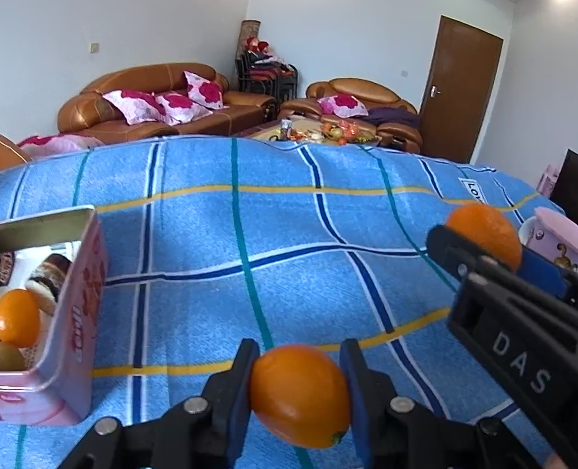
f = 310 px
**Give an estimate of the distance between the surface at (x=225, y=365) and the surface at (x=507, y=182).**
Best guess: 47.3 cm.

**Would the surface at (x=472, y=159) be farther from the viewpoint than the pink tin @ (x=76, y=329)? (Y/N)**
Y

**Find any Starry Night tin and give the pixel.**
I'd need a view that shows the Starry Night tin, and this one doesn't.

